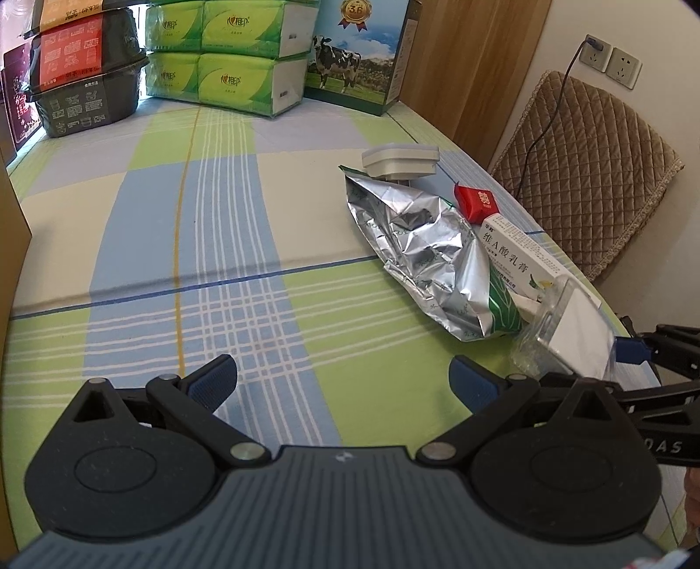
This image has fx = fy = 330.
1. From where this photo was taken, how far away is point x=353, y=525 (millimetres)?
~42 mm
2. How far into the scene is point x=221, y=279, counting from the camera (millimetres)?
~213 mm
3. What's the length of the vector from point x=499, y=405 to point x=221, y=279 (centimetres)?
~18.9 cm
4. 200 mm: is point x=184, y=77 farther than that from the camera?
yep
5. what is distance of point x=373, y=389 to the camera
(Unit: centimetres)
~17.9 cm
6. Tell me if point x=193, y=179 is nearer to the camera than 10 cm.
nope
